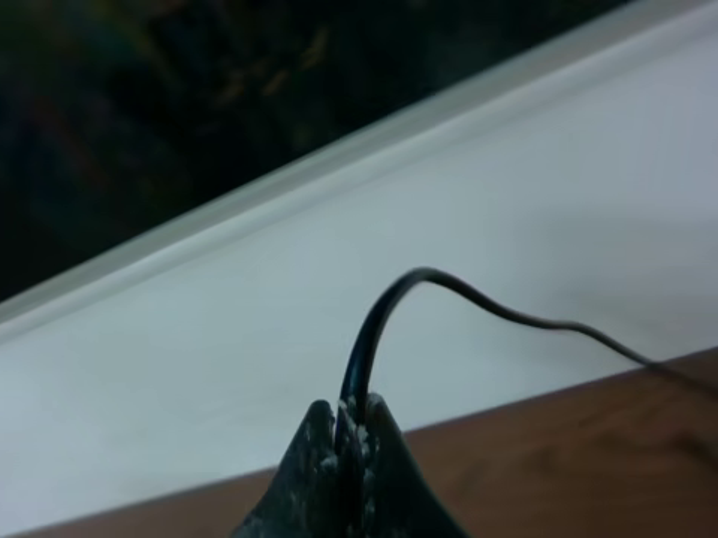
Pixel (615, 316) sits 20.6 inches from the camera.
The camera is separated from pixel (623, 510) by 18.9 inches.
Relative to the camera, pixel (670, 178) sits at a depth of 16.8 inches.
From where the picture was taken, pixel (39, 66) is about 26.7 inches away.
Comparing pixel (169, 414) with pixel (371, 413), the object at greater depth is pixel (169, 414).
